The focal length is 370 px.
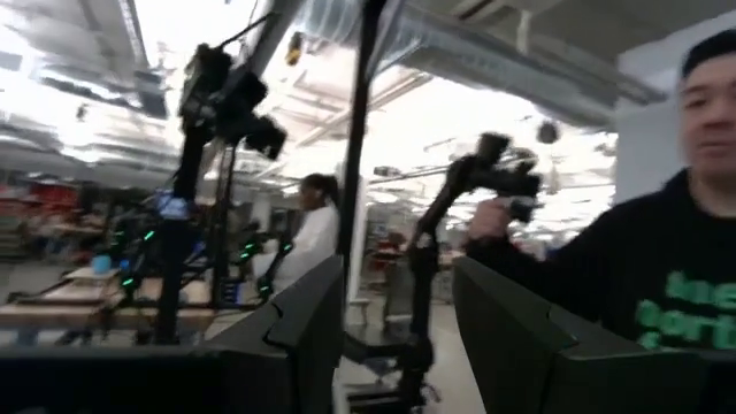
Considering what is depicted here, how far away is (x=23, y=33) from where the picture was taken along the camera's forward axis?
3712 millimetres

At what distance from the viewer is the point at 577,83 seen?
10.811ft

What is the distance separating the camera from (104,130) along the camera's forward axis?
4707 mm

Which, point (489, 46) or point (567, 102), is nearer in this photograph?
point (489, 46)

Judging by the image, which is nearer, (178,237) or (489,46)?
(178,237)

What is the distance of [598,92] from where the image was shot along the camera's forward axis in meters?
3.343

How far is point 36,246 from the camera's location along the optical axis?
4565mm

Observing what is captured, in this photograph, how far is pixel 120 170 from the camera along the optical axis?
4.885m

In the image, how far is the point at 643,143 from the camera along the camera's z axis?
117.20 inches

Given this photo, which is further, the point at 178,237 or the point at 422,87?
the point at 422,87

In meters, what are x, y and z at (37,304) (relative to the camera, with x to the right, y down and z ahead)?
(-1.387, 0.392, 1.536)

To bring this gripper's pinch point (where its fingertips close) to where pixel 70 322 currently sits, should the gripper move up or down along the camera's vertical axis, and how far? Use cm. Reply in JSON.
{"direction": "down", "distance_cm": 43.3}

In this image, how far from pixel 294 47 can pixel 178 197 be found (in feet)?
10.361

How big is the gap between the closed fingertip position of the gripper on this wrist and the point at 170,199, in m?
0.711

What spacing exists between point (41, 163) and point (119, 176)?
2.692 ft

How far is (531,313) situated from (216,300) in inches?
83.62

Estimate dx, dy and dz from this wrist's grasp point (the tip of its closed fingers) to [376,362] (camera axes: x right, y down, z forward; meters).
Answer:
(0.036, 1.119, 2.662)

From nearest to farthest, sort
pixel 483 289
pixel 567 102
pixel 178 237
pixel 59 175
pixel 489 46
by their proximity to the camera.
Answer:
pixel 483 289 → pixel 178 237 → pixel 489 46 → pixel 567 102 → pixel 59 175

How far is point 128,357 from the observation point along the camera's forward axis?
0.036m

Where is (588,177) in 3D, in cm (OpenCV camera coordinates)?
(237.5, -35.5, 403.6)

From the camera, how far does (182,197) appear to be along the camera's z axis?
70.5cm

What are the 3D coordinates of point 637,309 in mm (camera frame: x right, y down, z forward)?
(469, 175, 647)

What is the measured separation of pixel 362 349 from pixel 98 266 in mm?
1788

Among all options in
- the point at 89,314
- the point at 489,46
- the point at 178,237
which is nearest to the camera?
the point at 178,237

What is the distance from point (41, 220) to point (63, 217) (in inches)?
8.79

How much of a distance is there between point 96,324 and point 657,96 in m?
3.863

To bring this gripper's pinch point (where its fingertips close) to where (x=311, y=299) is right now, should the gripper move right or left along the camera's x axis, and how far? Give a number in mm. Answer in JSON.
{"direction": "left", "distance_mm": 22}
